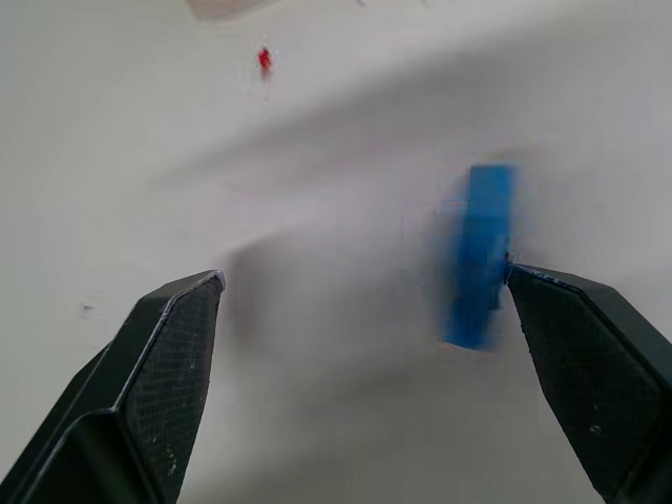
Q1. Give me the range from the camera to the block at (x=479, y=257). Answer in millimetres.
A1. 105 mm

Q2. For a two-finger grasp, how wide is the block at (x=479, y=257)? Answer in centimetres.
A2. 1.4 cm

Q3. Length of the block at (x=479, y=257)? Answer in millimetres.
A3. 49 mm

